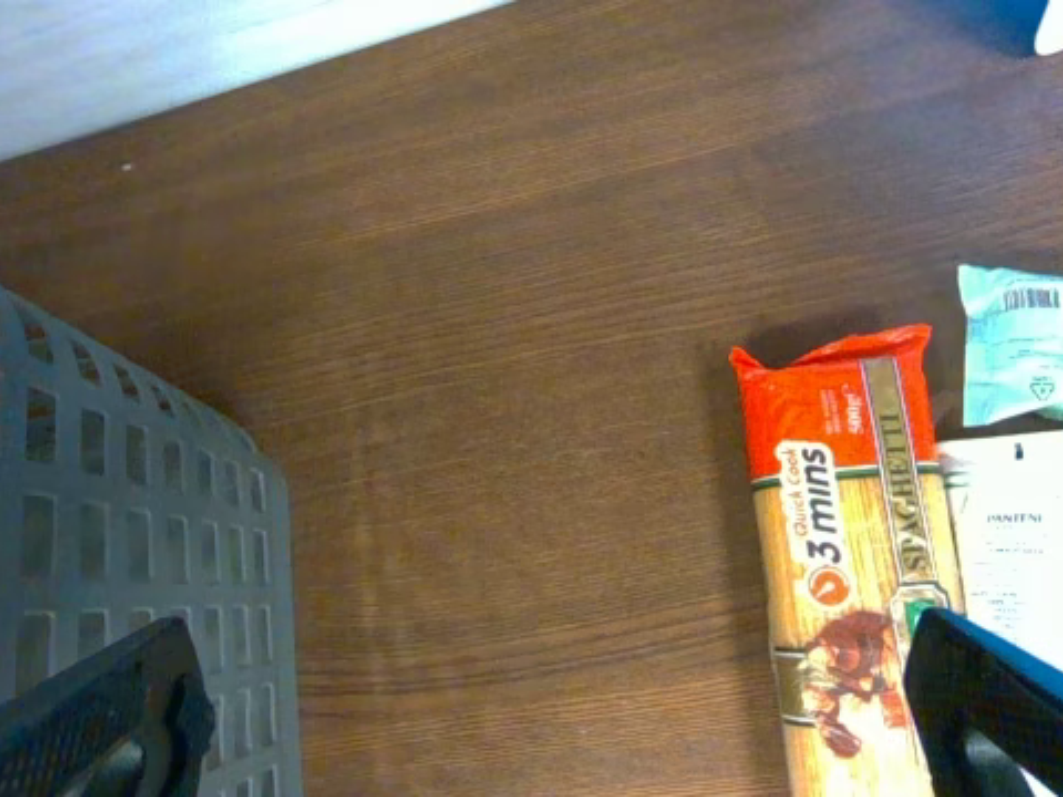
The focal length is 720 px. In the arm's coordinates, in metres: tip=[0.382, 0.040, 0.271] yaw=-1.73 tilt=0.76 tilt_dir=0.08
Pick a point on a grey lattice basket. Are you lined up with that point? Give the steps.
Grey lattice basket: pixel (27, 532)
Where the gripper would land if lowered vertically: (677, 620)
Gap right in the image ~ -0.179 m
Gap up in the image ~ 0.025 m
Image right, in the arm's axes = (cos(yaw), sin(yaw)) = (cos(-1.73), sin(-1.73)) = (-0.159, -0.987)
Image up, in the arm's axes = (-sin(yaw), cos(yaw)) = (0.987, -0.159)
Move = gap right * image right + gap up * image up = -0.179 * (-0.159, -0.987) + 0.025 * (0.987, -0.159) = (0.053, 0.173) m
Target = tip + move = (0.382, 0.040) + (0.053, 0.173) = (0.435, 0.213) m
Distance to move = sqrt(0.053**2 + 0.173**2) = 0.181 m
Lined up (within 0.02 m)? 0.181 >= 0.02, so no
